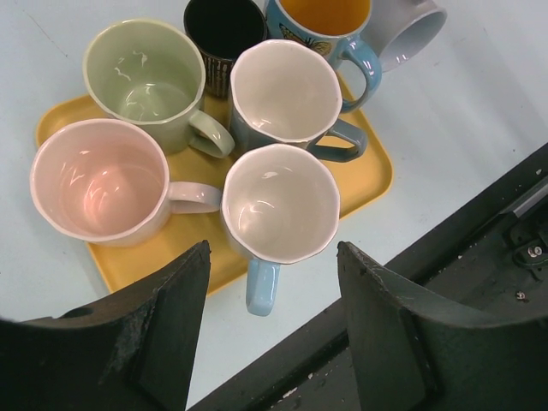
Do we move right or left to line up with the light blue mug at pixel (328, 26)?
right
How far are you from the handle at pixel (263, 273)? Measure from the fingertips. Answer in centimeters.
around 8.1 centimeters
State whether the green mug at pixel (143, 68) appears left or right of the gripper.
left
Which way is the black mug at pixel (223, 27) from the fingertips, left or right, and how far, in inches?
1.8 inches to the left
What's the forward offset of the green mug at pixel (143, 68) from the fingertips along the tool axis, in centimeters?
around 21.0 centimeters
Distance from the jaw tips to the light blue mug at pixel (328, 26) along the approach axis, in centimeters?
around 25.2 centimeters
